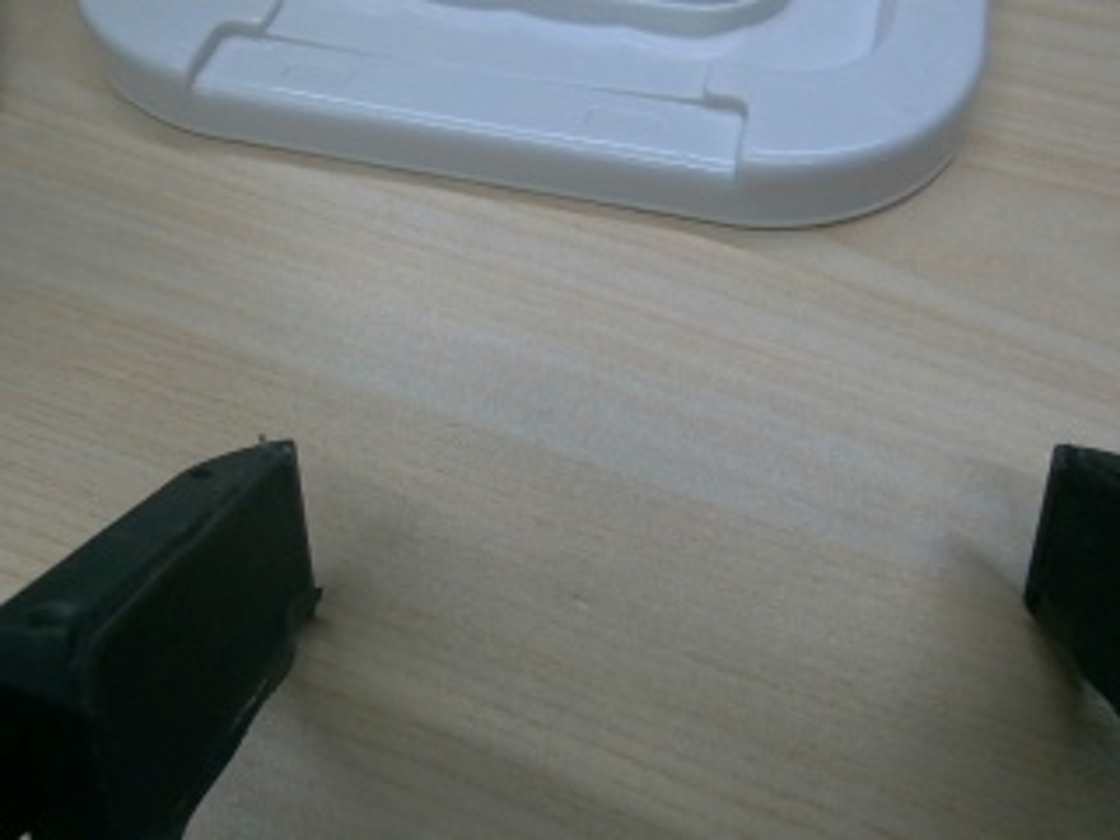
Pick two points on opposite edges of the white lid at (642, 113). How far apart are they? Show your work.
Real size ≈ 13.9 cm
Edge pixels: (155, 113), (964, 113)
Apparent size = 964 - 155 = 809 px
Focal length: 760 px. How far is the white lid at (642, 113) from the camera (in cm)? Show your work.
Distance from the camera = focal length * real size / apparent size = 760 * 13.9 / 809 = 13.1 cm
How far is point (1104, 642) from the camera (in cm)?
7.6
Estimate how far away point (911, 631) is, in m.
0.095
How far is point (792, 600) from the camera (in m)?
0.097
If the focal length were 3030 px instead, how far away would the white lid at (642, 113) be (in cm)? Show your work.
Distance from the camera = focal length * real size / apparent size = 3030 * 13.9 / 809 = 52.1 cm
